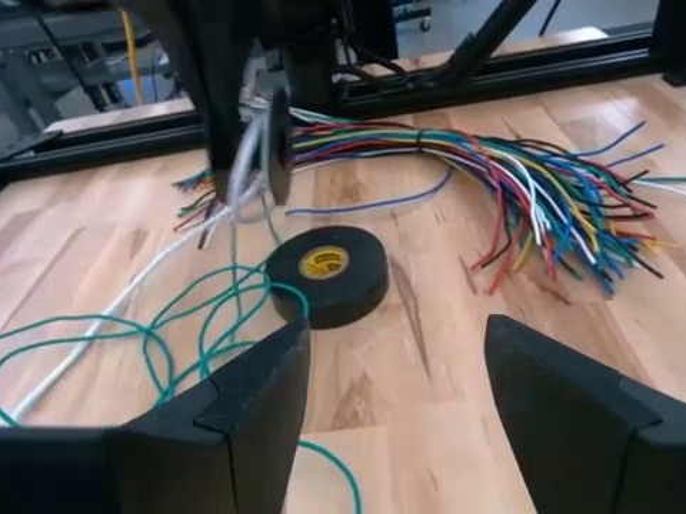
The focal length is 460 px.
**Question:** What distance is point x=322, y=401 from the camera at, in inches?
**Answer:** about 9.2 in

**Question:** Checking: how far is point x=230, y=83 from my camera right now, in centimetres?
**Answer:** about 24.2 cm

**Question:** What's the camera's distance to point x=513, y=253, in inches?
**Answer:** about 11.4 in

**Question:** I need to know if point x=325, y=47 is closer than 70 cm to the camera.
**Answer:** yep

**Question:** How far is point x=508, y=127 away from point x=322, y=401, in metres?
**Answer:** about 0.314 m

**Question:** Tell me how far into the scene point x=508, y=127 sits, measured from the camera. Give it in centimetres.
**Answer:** about 42.1 cm

